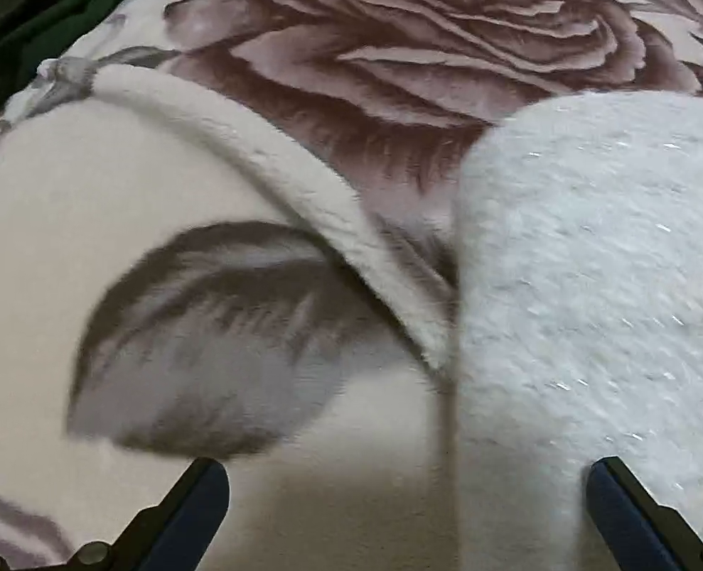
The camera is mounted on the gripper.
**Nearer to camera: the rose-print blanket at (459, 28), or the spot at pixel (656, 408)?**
spot at pixel (656, 408)

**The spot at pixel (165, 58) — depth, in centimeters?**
31.0

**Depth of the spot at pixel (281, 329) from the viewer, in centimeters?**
20.8

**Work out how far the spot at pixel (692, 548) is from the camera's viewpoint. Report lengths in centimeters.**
5.3

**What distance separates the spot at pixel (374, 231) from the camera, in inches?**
7.8

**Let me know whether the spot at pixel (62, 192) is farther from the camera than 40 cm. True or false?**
false

